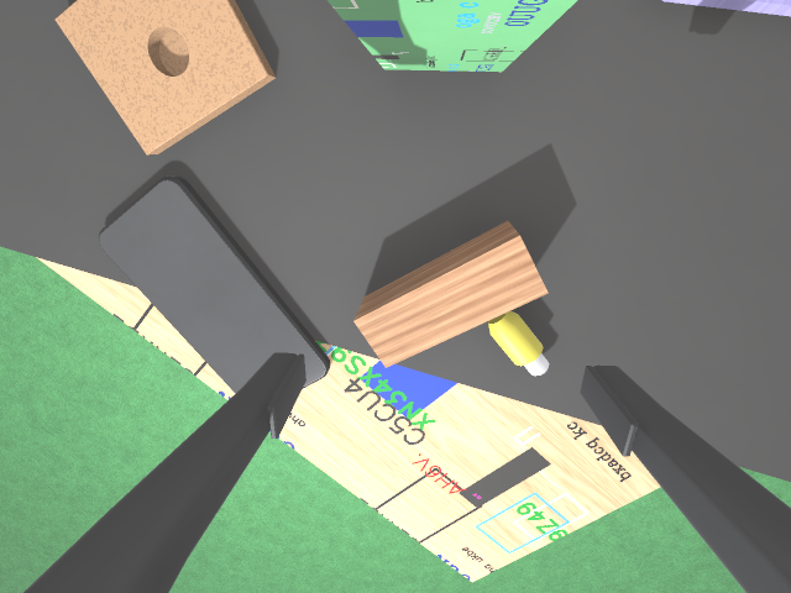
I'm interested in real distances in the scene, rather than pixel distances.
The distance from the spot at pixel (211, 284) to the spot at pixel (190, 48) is 4.7 inches.
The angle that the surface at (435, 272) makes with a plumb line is 1 degree.
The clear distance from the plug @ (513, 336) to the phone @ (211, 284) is 4.0 inches.
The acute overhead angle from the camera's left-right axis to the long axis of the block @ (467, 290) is 31 degrees.
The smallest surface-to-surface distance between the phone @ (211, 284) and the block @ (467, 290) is 1.7 inches.
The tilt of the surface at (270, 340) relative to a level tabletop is 0 degrees.
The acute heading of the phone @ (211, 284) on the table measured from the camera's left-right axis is 57 degrees.
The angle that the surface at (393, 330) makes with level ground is 0 degrees.
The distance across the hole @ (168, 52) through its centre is 0.8 inches.
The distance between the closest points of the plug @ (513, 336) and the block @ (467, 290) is 0.4 inches.
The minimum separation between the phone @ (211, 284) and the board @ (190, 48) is 0.5 inches.
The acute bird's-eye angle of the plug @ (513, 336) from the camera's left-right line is 50 degrees.
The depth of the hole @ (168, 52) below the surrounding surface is 0.3 inches.
